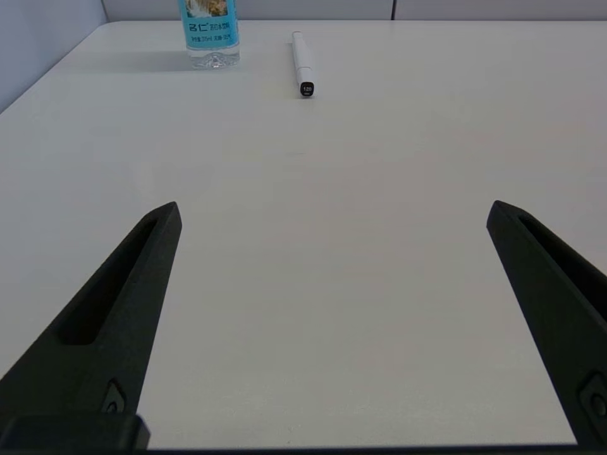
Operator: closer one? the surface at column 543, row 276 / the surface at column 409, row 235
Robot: the surface at column 543, row 276
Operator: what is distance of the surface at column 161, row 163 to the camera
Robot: ~31.4 centimetres
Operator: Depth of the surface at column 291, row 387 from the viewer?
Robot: ~18.0 centimetres
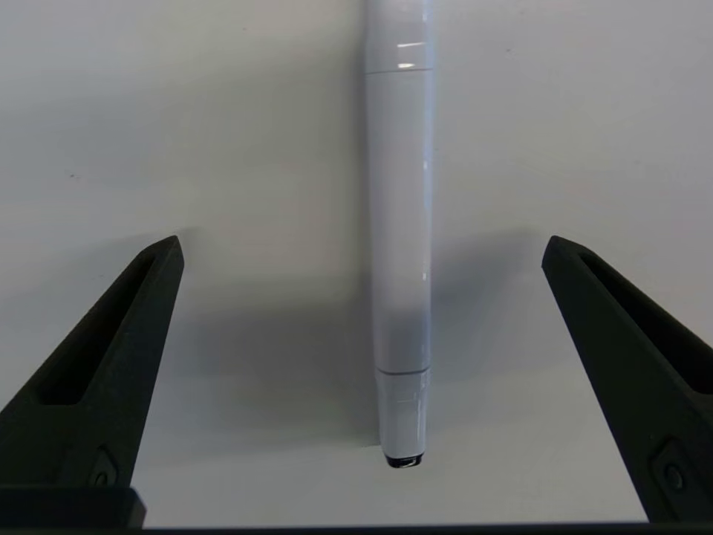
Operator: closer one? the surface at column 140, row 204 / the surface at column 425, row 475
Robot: the surface at column 140, row 204
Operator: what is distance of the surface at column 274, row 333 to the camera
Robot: ~14.5 centimetres
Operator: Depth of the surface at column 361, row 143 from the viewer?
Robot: ~13.0 centimetres
